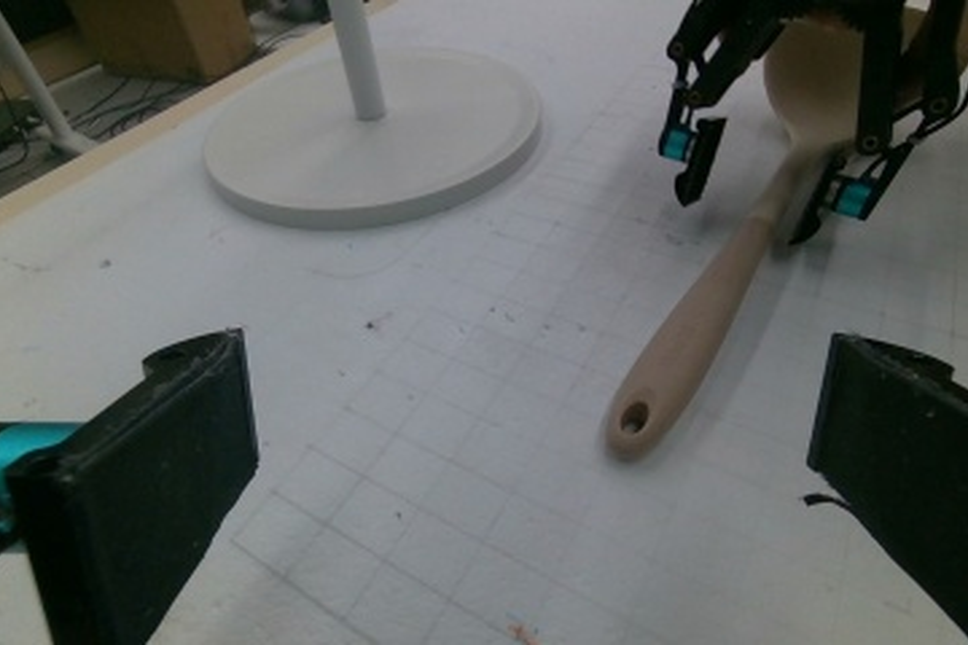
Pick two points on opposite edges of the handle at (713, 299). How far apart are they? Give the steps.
True size: about 1.9 cm
Opposite edges: (692, 285), (735, 314)
Size in the image = sqrt((735 - 692)^2 + (314 - 285)^2) = 52 px
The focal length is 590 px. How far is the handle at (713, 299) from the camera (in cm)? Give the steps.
Distance = focal length * true size / size in the image = 590 * 1.9 / 52 = 21.6 cm
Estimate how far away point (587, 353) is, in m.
0.233
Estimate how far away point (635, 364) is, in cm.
21.3
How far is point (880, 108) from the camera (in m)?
0.221
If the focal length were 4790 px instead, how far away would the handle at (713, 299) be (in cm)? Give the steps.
Distance = focal length * true size / size in the image = 4790 * 1.9 / 52 = 175.0 cm
